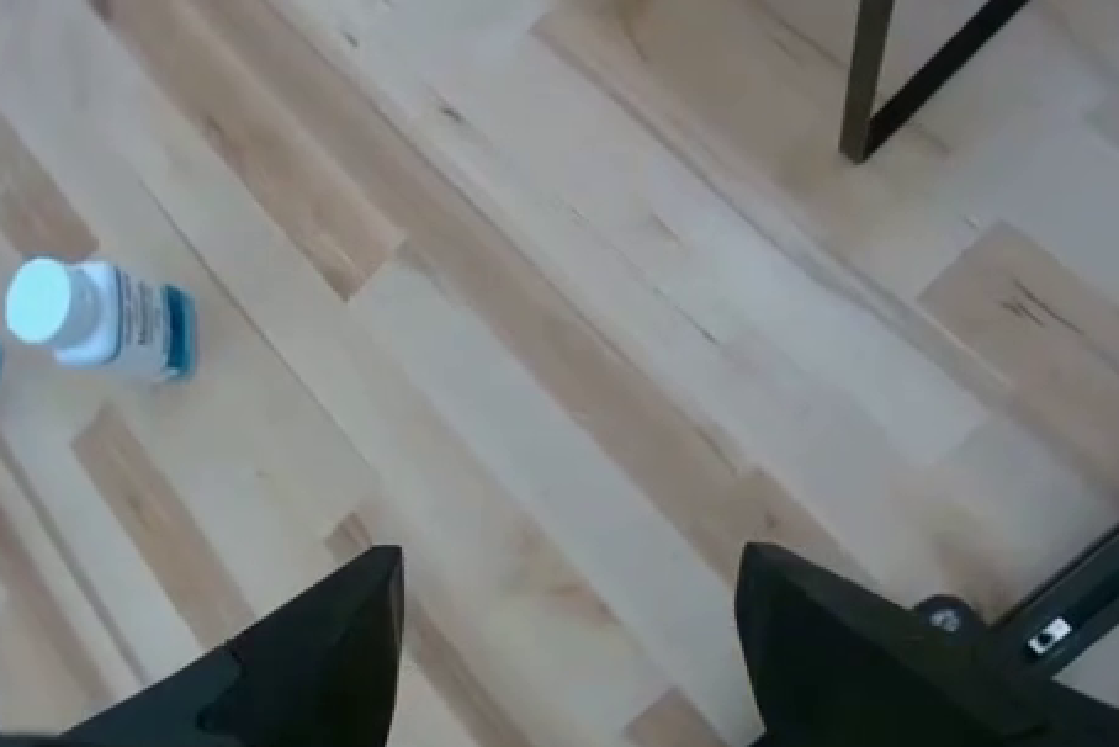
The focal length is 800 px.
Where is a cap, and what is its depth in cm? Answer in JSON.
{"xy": [50, 299], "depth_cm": 35.5}
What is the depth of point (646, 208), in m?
0.353
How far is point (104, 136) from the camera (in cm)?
46.4
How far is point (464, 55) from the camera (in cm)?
39.0
